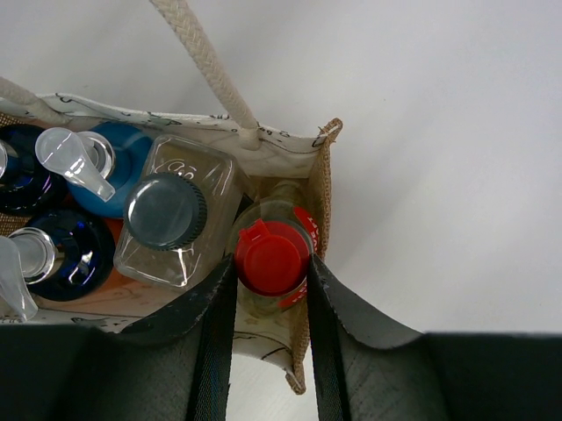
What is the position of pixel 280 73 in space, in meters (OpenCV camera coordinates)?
(0.000, -0.137, 0.335)

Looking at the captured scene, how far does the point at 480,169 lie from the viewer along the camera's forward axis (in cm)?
32.8

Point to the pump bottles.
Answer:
(105, 171)

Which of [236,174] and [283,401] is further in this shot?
[283,401]

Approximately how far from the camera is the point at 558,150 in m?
0.328

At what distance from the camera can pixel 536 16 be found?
0.335 m

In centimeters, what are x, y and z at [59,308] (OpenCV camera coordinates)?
(-12.8, 5.5, 19.6)

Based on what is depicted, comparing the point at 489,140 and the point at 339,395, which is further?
the point at 489,140

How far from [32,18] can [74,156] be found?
0.302 meters

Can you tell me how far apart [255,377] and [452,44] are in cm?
37.4

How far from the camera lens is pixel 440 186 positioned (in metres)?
0.328

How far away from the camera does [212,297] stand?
95 millimetres

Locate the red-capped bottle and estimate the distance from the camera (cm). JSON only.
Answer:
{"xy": [272, 254], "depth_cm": 13.0}

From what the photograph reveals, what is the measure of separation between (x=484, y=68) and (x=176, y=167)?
0.323 m

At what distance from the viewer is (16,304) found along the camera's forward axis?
0.147m

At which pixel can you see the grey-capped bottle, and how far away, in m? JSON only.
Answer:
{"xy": [167, 210], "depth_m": 0.148}

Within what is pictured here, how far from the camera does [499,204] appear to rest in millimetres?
326

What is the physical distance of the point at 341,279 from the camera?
32.4cm

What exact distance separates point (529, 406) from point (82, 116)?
22.7 centimetres

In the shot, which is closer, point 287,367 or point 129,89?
point 287,367
